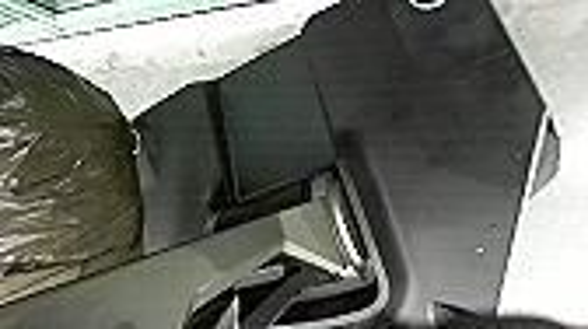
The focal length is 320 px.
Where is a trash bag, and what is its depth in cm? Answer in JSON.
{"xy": [71, 208], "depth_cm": 32.1}
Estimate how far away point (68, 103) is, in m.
0.32
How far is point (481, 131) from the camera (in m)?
0.37
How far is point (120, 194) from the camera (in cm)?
35.5
